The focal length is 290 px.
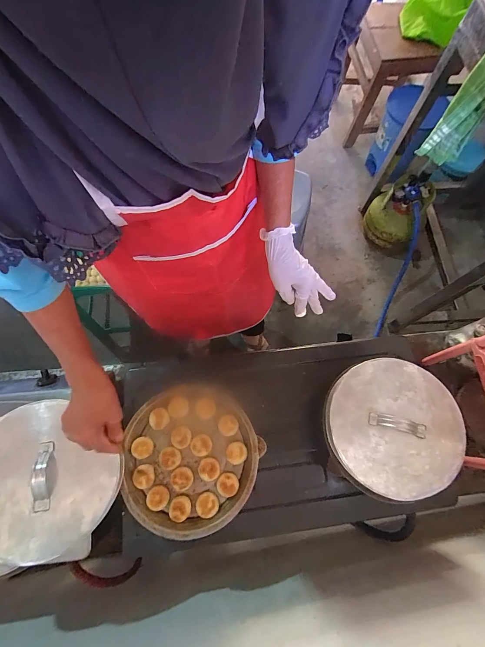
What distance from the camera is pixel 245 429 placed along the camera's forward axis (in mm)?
587

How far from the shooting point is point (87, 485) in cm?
50.5

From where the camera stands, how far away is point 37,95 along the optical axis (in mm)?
155

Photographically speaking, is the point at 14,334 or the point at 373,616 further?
the point at 14,334

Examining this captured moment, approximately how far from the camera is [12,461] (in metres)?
0.504

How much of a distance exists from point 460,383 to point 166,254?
83.0 cm

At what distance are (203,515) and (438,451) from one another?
0.452 meters

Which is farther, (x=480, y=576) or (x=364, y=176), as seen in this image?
(x=364, y=176)

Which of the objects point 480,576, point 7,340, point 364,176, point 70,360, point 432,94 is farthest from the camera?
point 364,176

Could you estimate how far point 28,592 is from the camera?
82.1 centimetres

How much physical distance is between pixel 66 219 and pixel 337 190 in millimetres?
1493

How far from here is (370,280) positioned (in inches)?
52.57

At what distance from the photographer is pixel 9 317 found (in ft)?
4.228

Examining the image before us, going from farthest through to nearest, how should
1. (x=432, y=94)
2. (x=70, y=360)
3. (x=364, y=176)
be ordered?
(x=364, y=176) → (x=432, y=94) → (x=70, y=360)

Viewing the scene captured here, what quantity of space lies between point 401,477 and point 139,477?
487mm

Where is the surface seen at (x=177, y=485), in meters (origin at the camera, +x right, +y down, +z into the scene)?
(-0.123, 0.306, 0.546)

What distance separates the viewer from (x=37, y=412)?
54.7cm

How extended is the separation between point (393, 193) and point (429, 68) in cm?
68.0

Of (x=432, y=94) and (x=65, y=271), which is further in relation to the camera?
(x=432, y=94)

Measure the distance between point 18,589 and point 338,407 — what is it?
1047 mm

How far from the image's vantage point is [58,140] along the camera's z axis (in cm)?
18.0

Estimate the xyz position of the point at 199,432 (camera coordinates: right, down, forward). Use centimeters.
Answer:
(-8.9, 22.4, 59.4)

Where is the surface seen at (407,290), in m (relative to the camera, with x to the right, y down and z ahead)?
(0.743, -0.150, 1.299)
